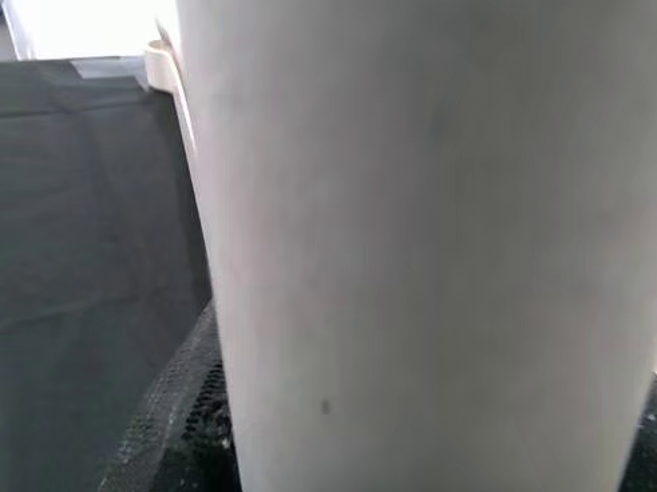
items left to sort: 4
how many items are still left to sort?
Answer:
there are 4 items left to sort.
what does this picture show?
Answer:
it's a blurry close-up of a large pale grey object, with dark material and black mesh beside it.
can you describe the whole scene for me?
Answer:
a big, smooth pale grey surface takes up most of the view, very close to the camera. on the left there's a dark grey sheet-like material with some black mesh below it, and a bright white area shows at the top left. the picture is a bit blurry.
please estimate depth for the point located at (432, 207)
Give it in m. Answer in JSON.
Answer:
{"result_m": 0.054}
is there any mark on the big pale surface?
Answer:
yes, there's a small dark spot on its lower part.
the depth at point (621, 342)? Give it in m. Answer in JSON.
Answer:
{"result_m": 0.062}
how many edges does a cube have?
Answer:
a cube has 12 edges.
